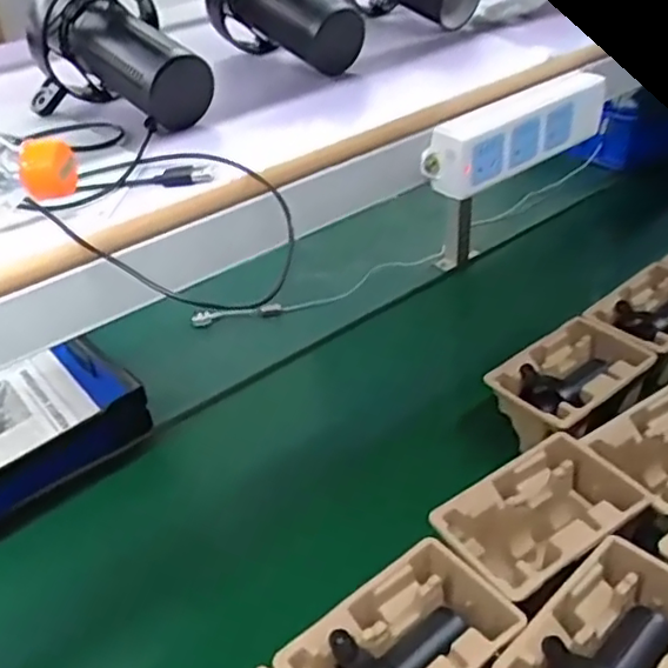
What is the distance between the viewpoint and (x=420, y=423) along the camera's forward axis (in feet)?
3.835

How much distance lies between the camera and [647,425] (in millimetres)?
901

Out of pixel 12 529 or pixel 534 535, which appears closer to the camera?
pixel 534 535

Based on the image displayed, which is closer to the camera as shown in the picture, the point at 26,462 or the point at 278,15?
the point at 278,15

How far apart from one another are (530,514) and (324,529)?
0.491 m

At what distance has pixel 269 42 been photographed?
604mm

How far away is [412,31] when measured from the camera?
640 mm

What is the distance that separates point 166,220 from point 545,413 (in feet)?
2.180

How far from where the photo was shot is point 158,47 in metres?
0.482

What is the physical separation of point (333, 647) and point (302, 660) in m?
0.033

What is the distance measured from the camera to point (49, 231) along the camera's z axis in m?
0.391

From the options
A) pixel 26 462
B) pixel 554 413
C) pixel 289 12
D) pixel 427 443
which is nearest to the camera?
pixel 289 12

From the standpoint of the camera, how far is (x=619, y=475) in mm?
841

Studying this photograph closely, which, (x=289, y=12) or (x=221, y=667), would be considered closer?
(x=289, y=12)

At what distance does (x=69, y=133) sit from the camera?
0.519 metres

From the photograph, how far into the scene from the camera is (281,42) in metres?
0.586

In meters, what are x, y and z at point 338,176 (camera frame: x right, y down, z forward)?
(0.003, -0.106, 0.477)

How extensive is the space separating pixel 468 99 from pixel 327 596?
0.979m

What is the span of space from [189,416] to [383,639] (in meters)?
0.583

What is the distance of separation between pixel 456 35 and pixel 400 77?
93 millimetres

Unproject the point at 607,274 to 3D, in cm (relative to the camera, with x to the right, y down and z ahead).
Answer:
(57.2, -12.4, 147.7)

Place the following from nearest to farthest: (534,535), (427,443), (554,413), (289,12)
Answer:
(289,12) < (534,535) < (554,413) < (427,443)

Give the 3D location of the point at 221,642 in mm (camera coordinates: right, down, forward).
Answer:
(-197, 541, 1236)
